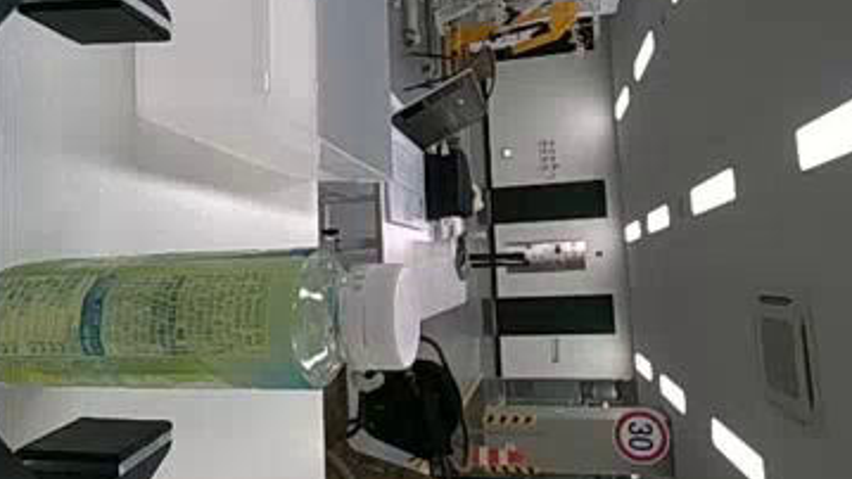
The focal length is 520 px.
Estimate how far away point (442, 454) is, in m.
1.500
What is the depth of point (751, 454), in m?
4.008
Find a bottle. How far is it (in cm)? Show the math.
Pixel: (257, 318)
Endpoints: (204, 254), (204, 387)
Apparent span = 387 − 254 = 133 px
Real span ≈ 4.9 cm
Depth = focal length × real span / apparent span = 520 × 4.9 / 133 = 19.2 cm
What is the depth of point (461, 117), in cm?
140.2
